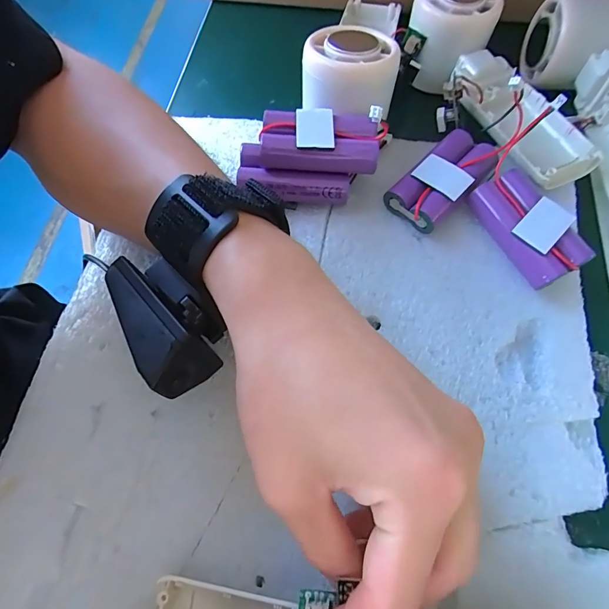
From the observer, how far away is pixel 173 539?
0.566ft

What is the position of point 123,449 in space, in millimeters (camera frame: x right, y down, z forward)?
(-86, 69, 186)

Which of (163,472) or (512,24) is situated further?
(512,24)

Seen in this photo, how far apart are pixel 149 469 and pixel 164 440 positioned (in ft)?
0.045

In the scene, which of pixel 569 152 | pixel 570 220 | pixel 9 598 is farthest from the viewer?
pixel 569 152

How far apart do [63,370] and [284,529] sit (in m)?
0.136

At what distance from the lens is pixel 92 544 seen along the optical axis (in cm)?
17.1

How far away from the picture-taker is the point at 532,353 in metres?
0.207

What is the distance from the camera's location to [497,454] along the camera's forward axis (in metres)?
0.183

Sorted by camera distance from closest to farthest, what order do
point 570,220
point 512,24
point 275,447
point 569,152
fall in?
1. point 275,447
2. point 570,220
3. point 569,152
4. point 512,24

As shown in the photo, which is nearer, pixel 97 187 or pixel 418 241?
pixel 97 187

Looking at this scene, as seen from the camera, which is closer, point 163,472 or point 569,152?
point 163,472

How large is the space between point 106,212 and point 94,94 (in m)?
0.066

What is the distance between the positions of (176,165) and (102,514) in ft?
0.528

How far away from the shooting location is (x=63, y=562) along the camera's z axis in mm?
167

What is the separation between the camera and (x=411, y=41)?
26.3cm

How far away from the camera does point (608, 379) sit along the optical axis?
209 mm

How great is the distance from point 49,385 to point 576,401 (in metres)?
0.264

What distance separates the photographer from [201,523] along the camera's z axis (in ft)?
0.577

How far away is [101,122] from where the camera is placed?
0.649ft

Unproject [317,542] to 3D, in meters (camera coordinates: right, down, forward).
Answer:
(0.004, 0.079, 0.130)

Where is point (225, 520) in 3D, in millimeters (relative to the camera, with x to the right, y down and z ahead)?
(-35, 97, 176)

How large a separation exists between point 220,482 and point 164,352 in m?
0.069
